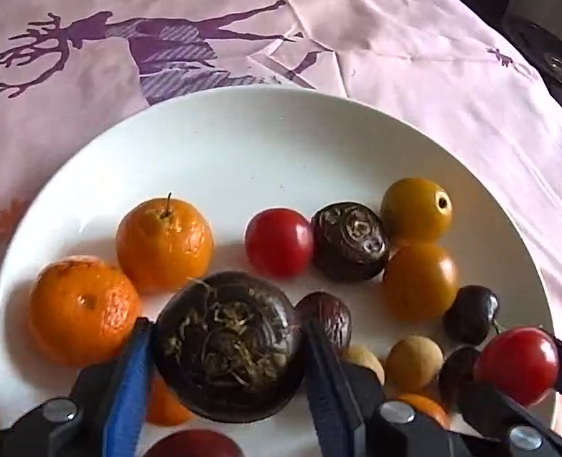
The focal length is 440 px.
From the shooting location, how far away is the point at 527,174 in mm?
293

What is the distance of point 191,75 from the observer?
0.267 m

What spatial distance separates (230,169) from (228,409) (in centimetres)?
14.4

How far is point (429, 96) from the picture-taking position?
0.313 metres

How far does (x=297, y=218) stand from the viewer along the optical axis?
19.3 cm

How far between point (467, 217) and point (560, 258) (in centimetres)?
9.4

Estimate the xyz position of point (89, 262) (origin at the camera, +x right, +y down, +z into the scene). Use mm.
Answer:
(-71, 13, 154)

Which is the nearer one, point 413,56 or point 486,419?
point 486,419

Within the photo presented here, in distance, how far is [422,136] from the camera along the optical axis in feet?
0.777

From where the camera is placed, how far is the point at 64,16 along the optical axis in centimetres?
29.1

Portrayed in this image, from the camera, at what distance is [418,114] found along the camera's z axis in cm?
30.0

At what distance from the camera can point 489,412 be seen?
0.117m

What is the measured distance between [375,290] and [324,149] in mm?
83

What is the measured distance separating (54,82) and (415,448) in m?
0.278

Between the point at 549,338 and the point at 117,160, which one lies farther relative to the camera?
the point at 117,160

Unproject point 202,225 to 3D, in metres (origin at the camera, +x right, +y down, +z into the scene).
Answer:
(-0.032, -0.001, 0.179)

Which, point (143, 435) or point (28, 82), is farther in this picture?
point (28, 82)
